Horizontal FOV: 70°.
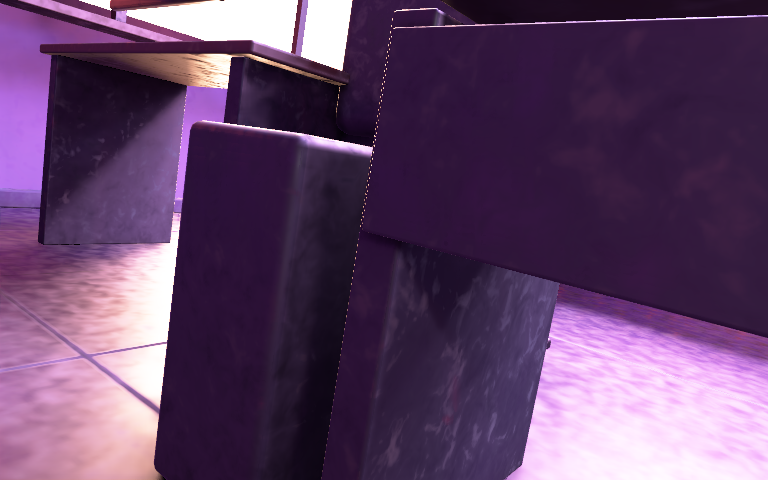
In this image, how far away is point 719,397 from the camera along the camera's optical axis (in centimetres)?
138.0

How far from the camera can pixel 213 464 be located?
0.628 metres

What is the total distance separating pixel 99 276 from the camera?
156.2cm

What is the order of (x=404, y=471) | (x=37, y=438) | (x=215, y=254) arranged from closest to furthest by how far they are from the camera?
(x=404, y=471), (x=215, y=254), (x=37, y=438)

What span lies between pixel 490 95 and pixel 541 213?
9.9cm

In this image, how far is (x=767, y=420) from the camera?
4.172 feet

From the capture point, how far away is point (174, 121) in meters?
2.082

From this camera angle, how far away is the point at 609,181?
361 mm

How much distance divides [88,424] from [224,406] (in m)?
0.328

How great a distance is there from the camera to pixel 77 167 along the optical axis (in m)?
1.847

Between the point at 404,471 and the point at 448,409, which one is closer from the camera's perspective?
the point at 404,471

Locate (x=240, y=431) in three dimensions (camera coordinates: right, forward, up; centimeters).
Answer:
(-15.7, 59.7, -20.9)

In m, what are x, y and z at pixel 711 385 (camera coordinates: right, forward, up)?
(0.881, 1.468, -0.391)

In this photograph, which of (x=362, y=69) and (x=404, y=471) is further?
(x=362, y=69)

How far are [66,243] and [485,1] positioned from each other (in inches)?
70.66

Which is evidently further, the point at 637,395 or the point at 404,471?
the point at 637,395

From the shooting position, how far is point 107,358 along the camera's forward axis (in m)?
1.034

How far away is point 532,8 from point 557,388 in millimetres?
947

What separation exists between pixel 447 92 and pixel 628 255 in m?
0.187

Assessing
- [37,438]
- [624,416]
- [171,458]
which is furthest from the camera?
[624,416]

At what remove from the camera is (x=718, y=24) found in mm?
322

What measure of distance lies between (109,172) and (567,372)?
5.390ft

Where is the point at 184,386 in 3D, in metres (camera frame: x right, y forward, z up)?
(-0.242, 0.663, -0.178)
